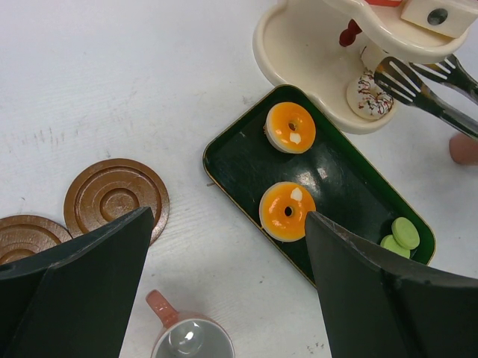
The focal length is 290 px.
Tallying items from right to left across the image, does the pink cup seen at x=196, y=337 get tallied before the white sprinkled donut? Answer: no
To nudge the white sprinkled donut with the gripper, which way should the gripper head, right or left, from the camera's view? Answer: right
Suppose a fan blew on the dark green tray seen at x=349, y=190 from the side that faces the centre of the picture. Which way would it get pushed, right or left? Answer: right
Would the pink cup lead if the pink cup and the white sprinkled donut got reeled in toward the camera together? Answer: yes
